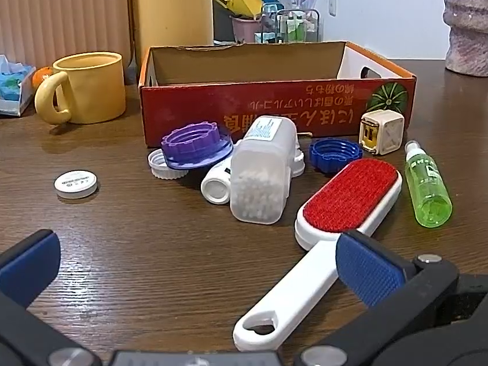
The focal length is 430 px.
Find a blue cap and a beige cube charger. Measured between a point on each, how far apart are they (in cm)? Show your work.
Blue cap: pixel (331, 154), depth ≈ 41.6 cm
Beige cube charger: pixel (382, 125), depth ≈ 42.8 cm
Offset in the image plane ≈ 6.8 cm
Depth offset = 42.8 − 41.6 = 1.2 cm
Distance = √(offset in the image plane² + depth offset²) = √(6.8² + 1.2²) = 6.9 cm
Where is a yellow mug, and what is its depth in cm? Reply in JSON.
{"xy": [86, 84], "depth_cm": 53.8}
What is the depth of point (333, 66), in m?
0.69
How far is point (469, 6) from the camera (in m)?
0.70
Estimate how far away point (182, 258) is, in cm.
30.4
